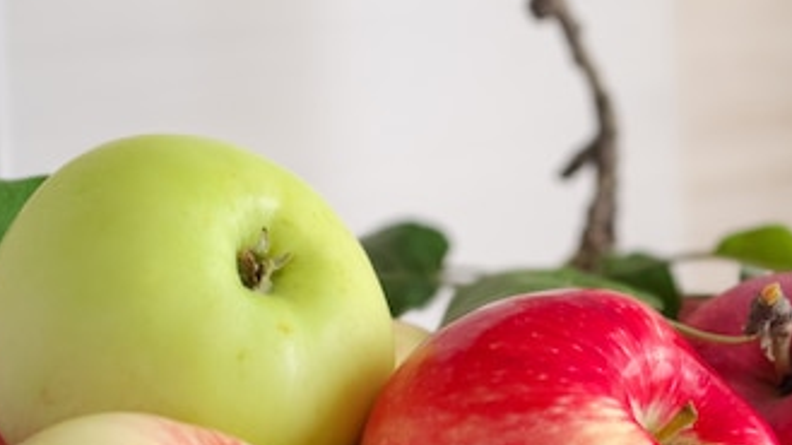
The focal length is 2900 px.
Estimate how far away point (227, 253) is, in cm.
46.8
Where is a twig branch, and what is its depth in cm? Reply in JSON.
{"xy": [603, 107], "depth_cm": 65.7}
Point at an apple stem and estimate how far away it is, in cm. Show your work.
Location: (773, 328)
Endpoints: (766, 285), (781, 381)
Size in pixels = sqrt((781 - 766)**2 + (381 - 285)**2) = 97 px
Actual size ~ 1.7 cm
Distance from the camera = focal length * actual size / size in pixels = 2900 * 1.7 / 97 = 50.8 cm
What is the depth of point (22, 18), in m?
0.859
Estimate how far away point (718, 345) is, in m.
0.526
